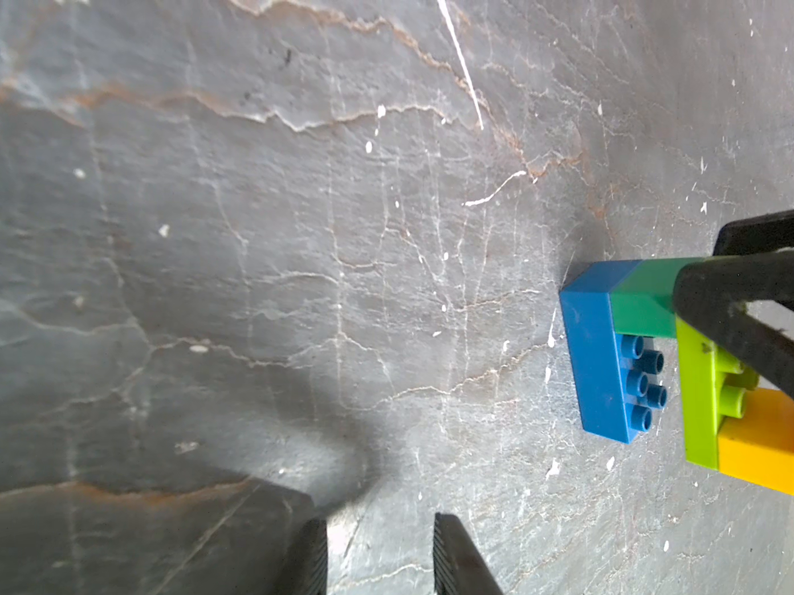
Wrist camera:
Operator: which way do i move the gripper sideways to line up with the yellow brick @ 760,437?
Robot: Right.
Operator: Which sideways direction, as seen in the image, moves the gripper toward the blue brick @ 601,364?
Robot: Right.
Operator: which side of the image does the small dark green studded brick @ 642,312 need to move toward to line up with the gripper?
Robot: Left.
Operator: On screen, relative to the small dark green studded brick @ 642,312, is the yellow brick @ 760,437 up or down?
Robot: Down.
